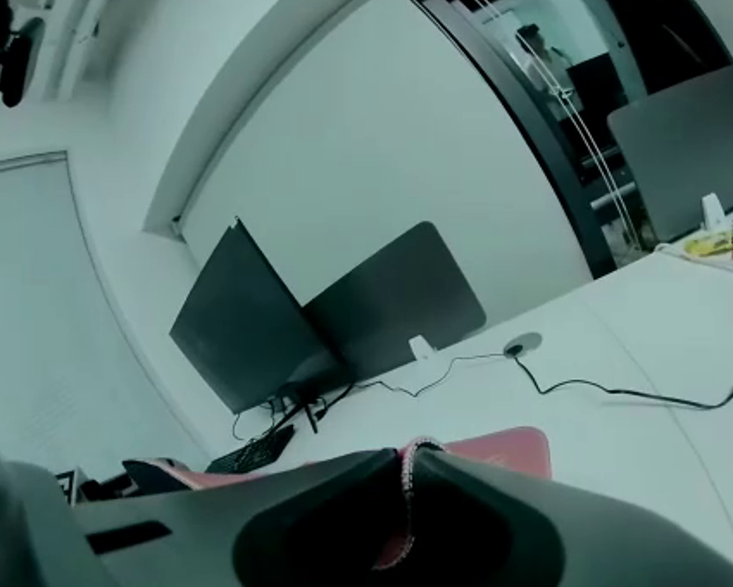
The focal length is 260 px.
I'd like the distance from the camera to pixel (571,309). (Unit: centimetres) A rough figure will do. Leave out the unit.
35
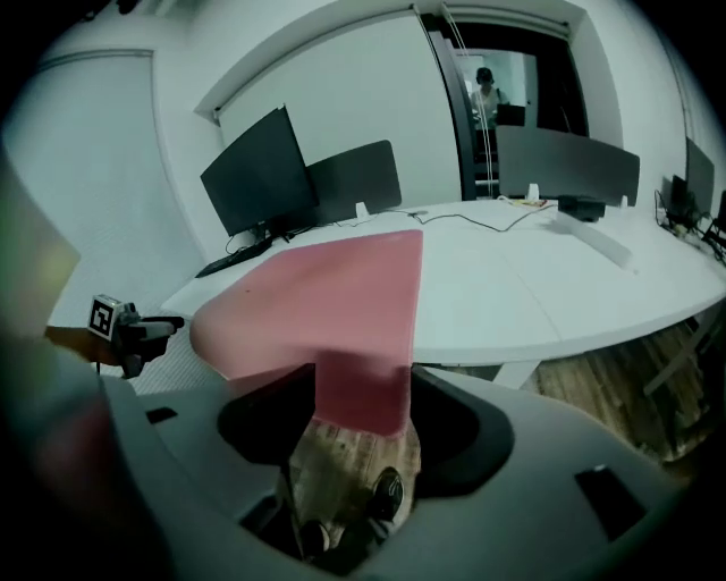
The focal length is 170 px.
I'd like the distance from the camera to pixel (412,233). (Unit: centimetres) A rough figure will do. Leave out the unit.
35
